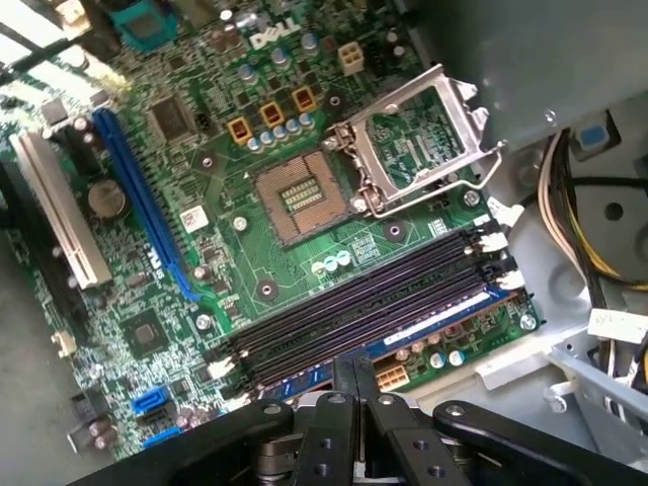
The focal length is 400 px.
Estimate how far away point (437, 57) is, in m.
0.208
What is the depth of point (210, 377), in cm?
21.8
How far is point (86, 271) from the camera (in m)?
0.204
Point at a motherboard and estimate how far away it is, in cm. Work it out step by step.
Location: (215, 243)
Edges: (18, 260), (478, 142)
Size in the image = √((478 − 18)² + (260 − 142)²) = 475 px
True size ≈ 25.1 cm
Distance = focal length × true size ÷ size in the image = 400 × 25.1 ÷ 475 = 21.1 cm
